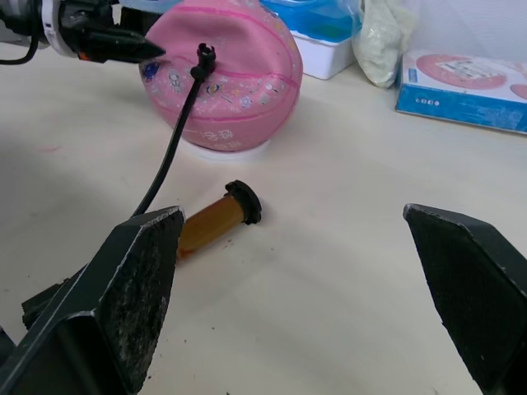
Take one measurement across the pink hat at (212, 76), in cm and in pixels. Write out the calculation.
Physical size ≈ 16.6 cm
Endpoints: (142, 76), (301, 76)
Apparent size = 301 - 142 = 159 px
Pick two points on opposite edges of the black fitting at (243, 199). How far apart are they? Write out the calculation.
Physical size ≈ 4.5 cm
Endpoints: (230, 181), (259, 221)
Apparent size = sqrt((259 - 230)^2 + (221 - 181)^2) = 49 px
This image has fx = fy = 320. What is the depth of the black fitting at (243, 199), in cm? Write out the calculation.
Depth = focal length * physical size / apparent size = 320 * 4.5 / 49 = 29.4 cm
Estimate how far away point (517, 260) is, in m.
0.065
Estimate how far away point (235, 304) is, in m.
0.250
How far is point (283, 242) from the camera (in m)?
0.298
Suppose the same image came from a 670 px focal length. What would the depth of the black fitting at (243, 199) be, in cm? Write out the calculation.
Depth = focal length * physical size / apparent size = 670 * 4.5 / 49 = 61.5 cm
